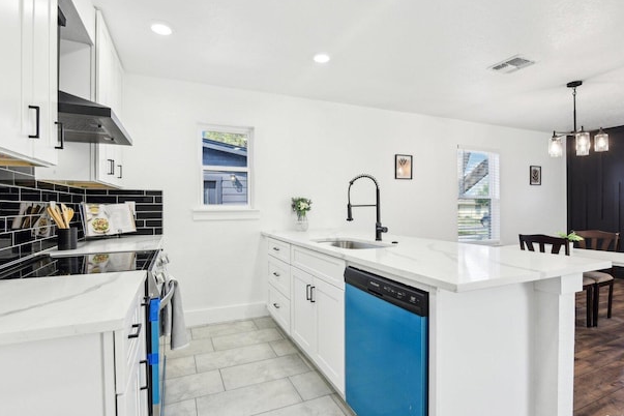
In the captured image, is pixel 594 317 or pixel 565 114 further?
pixel 565 114

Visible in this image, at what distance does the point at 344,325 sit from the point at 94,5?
2.45 meters

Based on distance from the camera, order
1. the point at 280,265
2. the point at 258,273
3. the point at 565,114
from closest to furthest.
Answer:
the point at 280,265 → the point at 258,273 → the point at 565,114

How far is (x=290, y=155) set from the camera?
148 inches

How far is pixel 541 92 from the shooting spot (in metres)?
3.60

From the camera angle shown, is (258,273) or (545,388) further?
(258,273)

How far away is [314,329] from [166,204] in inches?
76.2

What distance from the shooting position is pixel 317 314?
87.6 inches

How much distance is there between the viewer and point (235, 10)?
2.15 metres

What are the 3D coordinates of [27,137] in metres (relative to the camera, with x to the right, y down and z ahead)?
(-0.87, -0.22, 1.03)

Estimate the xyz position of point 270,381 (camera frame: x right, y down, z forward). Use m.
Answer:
(-0.28, 1.17, 2.26)

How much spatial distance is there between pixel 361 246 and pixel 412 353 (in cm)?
143

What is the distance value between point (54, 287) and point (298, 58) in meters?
2.40

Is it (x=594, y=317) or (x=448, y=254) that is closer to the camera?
(x=448, y=254)

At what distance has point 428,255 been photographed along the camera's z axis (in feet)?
5.77

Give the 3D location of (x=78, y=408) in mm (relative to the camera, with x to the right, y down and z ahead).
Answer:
(-579, 496, 839)

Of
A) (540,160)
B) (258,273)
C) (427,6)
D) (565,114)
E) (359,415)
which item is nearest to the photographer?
(359,415)

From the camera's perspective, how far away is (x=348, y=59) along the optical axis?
9.32ft

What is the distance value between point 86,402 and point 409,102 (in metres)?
4.01

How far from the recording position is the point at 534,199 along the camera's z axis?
17.7 feet

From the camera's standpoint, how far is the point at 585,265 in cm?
142

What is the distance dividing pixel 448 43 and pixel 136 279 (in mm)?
2623

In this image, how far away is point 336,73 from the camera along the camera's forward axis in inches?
124
